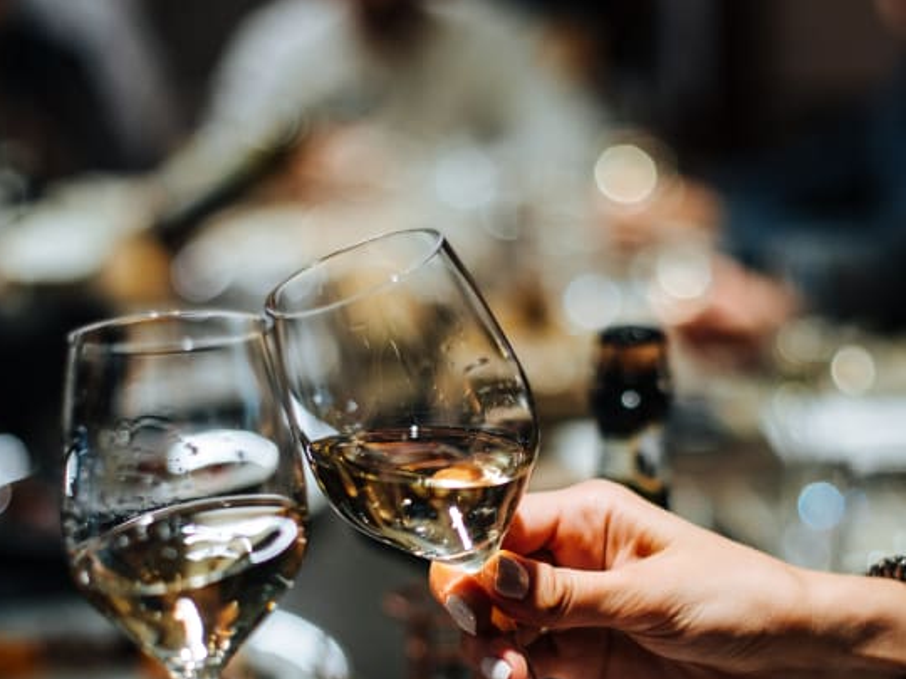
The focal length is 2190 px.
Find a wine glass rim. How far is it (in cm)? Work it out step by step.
Pixel: (173, 316)
Edges: (67, 332), (272, 321)
Size in pixels = √((272 - 67)² + (332 - 321)²) = 205 px
Real size ≈ 7.2 cm
Depth = focal length × real size / size in pixels = 2190 × 7.2 / 205 = 76.9 cm
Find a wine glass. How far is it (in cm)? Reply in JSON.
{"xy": [443, 482], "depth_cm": 72.7}
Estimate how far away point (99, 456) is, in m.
0.761
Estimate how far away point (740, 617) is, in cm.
77.2
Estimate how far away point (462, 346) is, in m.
0.732
